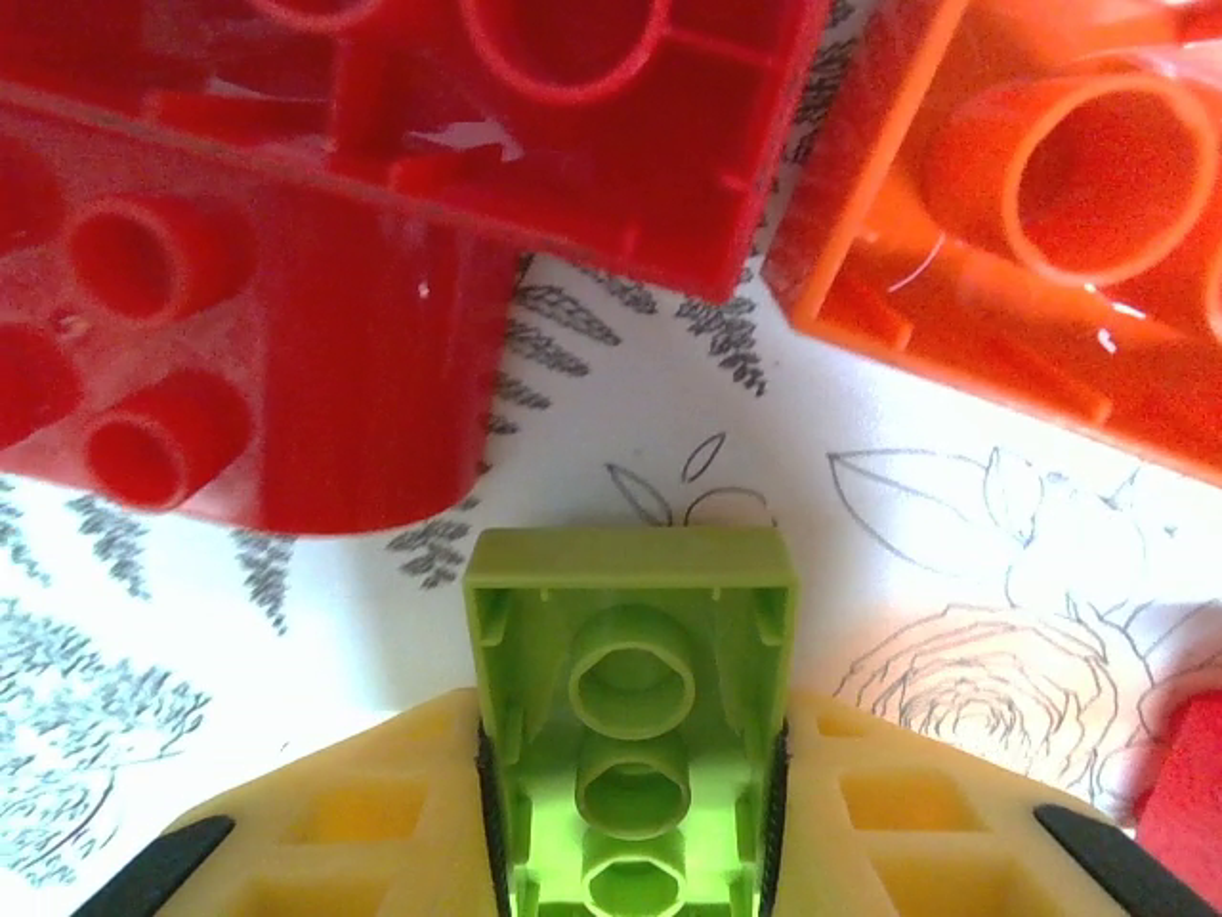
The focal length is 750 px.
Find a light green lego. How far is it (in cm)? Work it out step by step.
Position in the image: (634, 648)
Endpoints: (484, 722), (781, 722)
Span in pixels = 781 - 484 = 297 px
Physical span ≈ 3.1 cm
Depth = focal length × physical span / span in pixels = 750 × 3.1 / 297 = 7.8 cm
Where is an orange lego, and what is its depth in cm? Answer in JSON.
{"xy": [1003, 220], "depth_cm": 5.0}
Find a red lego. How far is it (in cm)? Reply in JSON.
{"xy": [1180, 810], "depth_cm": 8.9}
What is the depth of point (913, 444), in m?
0.08
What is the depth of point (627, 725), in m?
0.08
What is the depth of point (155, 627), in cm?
9.7
